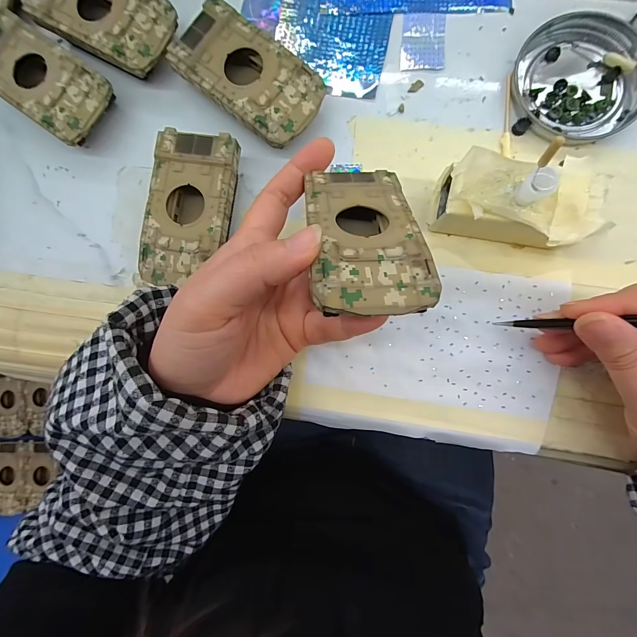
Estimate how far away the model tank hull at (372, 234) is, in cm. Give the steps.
Opposite edges: (375, 170), (375, 316)
Physical size ≈ 6.7 cm
Size in pixels = 316 - 170 = 146 px
Focal length ≈ 320 px
Distance from the camera = focal length · physical size / size in pixels = 320 · 6.7 / 146 = 14.7 cm
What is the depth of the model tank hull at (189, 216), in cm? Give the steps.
Opposite edges: (201, 134), (177, 285)
Physical size ≈ 9.8 cm
Size in pixels = √((201 - 177)² + (285 - 134)²) = 153 px
Distance from the camera = focal length · physical size / size in pixels = 320 · 9.8 / 153 = 20.5 cm
